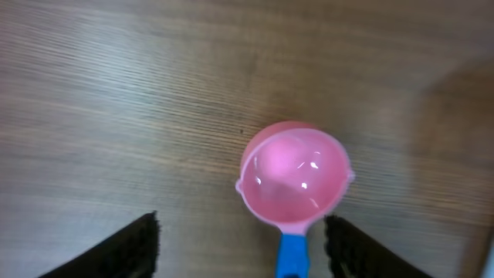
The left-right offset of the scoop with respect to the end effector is 4.1 cm right.
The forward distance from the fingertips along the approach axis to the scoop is 10.3 cm.
